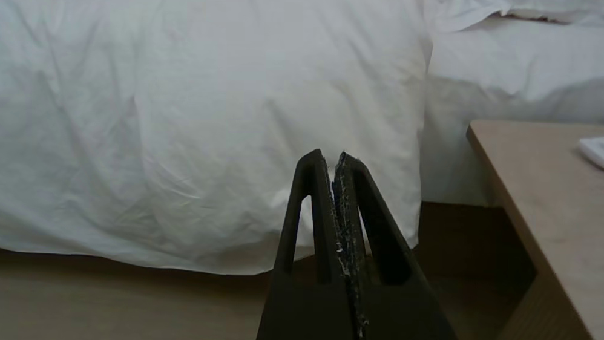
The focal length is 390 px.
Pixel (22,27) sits 56.8 cm from the camera.
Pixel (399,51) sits 48.4 cm from the camera.
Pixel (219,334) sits 76.5 cm from the camera.
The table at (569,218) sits 38.5 cm from the camera.
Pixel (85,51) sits 55.7 cm from the camera.
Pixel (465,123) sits 56.0 cm from the camera.
